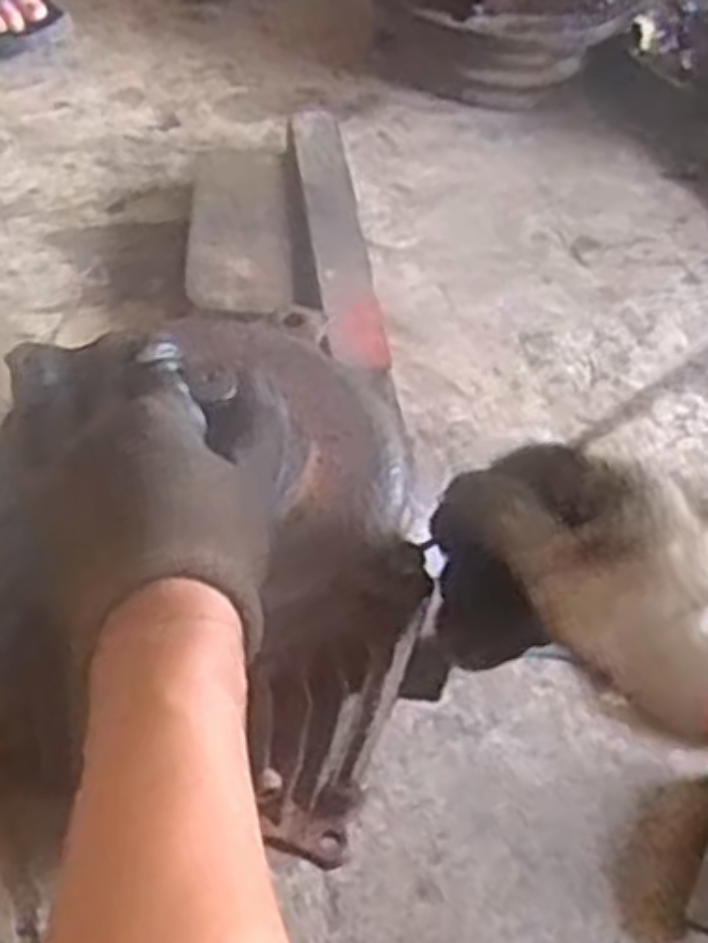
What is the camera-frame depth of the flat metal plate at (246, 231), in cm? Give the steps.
Edge pixels: (240, 150), (238, 314)
True span across the line of sight ≈ 15.0 cm
Apparent span = √((240 − 238)² + (314 − 150)²) = 164 px
Focal length ≈ 1130 px
Distance = focal length × true span ÷ apparent span = 1130 × 15.0 ÷ 164 = 103.4 cm
